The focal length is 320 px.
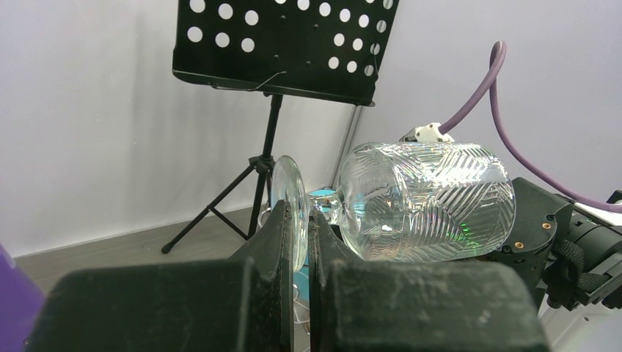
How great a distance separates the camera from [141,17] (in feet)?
1.994

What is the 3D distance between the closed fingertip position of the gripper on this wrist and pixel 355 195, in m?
0.026

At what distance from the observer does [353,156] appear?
0.162 meters

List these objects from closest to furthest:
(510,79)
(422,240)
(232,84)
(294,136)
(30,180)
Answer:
(422,240), (232,84), (30,180), (510,79), (294,136)

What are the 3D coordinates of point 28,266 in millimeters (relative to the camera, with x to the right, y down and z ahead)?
(-579, 184, 644)

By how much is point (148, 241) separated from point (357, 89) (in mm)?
614

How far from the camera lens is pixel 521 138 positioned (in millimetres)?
772

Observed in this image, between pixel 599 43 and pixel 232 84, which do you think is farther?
pixel 599 43

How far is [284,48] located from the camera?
564 millimetres

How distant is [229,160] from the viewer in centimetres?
90.4

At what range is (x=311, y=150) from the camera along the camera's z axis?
1.099 metres

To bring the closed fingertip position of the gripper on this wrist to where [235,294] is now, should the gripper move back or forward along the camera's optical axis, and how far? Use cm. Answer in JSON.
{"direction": "back", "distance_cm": 11.2}

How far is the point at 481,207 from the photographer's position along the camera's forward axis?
148mm

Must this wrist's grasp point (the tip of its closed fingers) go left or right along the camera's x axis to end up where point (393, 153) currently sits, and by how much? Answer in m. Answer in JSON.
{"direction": "right", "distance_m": 0.042}

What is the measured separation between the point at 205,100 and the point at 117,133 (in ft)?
0.674

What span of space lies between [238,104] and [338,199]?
29.04 inches

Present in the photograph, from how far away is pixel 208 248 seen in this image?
2.641 ft

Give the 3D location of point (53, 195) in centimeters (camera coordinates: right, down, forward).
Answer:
(-54.0, 3.9, 65.7)

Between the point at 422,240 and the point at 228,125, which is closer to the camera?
the point at 422,240

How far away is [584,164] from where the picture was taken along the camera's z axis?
0.689m

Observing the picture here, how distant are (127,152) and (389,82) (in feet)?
2.556

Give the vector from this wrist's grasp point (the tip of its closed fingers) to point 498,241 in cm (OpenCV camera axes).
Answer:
(9.8, 1.4, 1.0)

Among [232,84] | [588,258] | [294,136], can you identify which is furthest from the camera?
[294,136]

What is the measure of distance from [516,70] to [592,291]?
0.694 meters

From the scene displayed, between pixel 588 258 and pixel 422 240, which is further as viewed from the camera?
pixel 588 258

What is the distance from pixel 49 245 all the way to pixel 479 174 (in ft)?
2.869

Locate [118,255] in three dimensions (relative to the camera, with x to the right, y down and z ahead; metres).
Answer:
(-0.441, 0.180, 0.719)
